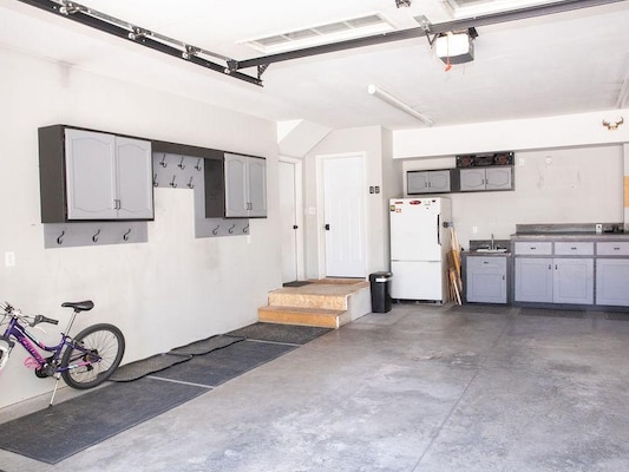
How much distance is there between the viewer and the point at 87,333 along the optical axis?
4.39 metres

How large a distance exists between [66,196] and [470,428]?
11.4ft

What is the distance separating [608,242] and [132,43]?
6372 millimetres

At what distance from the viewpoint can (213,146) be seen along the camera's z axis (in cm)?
616

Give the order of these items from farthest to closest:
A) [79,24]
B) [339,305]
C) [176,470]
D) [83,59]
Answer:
[339,305]
[83,59]
[79,24]
[176,470]

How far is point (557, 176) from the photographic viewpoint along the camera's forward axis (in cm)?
789

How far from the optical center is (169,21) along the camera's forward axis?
3678 mm

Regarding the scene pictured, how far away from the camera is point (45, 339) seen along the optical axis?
4.38m

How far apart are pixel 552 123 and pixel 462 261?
7.92ft

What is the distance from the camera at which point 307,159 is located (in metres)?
8.54

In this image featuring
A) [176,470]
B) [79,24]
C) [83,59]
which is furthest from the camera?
[83,59]

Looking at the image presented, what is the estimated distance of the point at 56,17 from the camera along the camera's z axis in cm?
357

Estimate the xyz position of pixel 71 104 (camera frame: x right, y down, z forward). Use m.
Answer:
(-2.11, -1.14, 4.59)

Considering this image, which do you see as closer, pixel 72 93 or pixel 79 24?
pixel 79 24

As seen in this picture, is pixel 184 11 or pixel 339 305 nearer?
pixel 184 11

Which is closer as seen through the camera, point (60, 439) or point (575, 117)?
point (60, 439)

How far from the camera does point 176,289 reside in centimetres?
568

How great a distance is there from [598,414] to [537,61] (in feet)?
10.1

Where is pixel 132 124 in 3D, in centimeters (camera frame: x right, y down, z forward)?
(-178, -109, 516)

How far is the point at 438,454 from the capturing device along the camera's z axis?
10.1ft

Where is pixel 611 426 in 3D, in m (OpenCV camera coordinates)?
(1.96, 1.26, 3.37)

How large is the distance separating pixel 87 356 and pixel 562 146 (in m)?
6.78

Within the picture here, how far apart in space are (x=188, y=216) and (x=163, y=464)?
3224 mm
